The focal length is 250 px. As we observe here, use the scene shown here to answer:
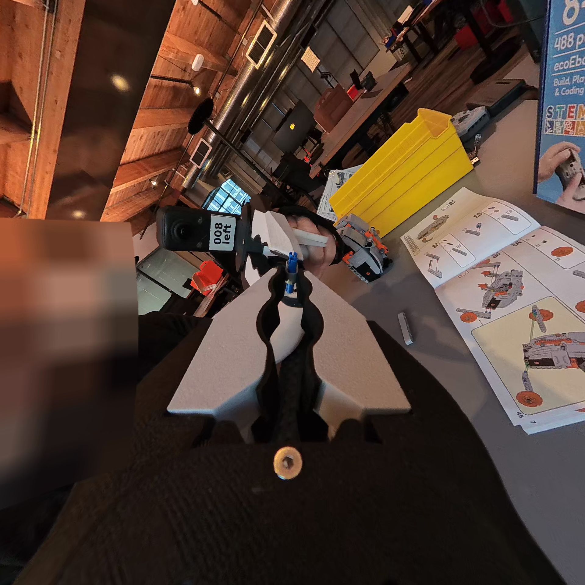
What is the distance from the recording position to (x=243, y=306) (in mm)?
102

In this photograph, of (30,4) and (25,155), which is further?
(25,155)

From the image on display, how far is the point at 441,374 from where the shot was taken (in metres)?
0.26

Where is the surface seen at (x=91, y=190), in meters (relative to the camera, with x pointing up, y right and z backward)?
(1.316, -2.592, -3.161)

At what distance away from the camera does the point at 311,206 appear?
4.88 meters

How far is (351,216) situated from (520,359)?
0.31m

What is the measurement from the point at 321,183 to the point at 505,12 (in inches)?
101.00

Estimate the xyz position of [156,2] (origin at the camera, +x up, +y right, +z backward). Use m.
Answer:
(2.408, -1.129, -2.037)

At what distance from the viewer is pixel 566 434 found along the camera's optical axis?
6.64 inches

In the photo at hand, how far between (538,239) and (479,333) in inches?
4.68

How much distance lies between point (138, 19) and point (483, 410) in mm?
3425

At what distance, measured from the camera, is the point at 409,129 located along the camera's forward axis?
56.3 cm

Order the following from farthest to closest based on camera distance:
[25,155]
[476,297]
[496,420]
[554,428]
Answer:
[25,155], [476,297], [496,420], [554,428]

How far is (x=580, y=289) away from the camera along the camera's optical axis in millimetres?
209

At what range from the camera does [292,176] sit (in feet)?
6.99

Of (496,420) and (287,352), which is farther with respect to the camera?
(287,352)

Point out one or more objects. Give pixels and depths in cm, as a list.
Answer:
- half-built model (364, 253): 42.4 cm

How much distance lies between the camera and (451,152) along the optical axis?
416mm
